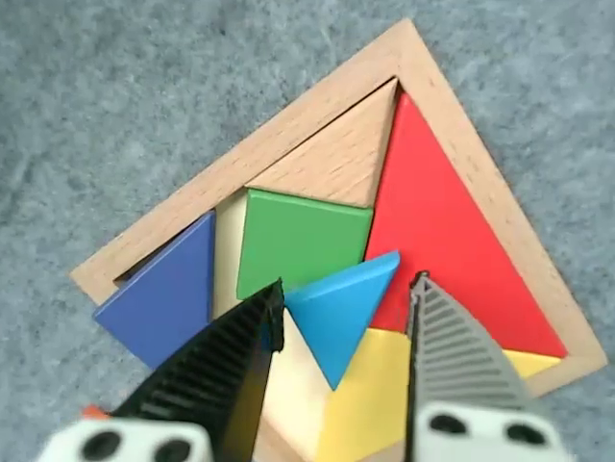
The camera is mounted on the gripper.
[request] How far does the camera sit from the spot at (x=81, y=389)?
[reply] I'd say 16.1 cm.
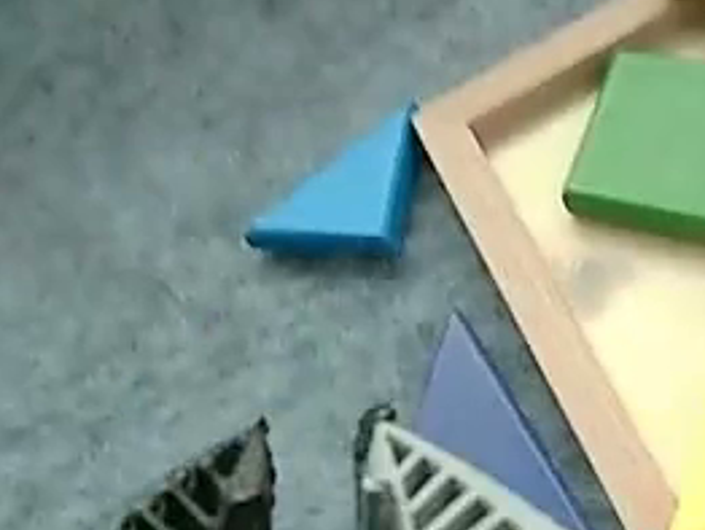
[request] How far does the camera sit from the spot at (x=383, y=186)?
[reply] I'd say 25.7 cm.
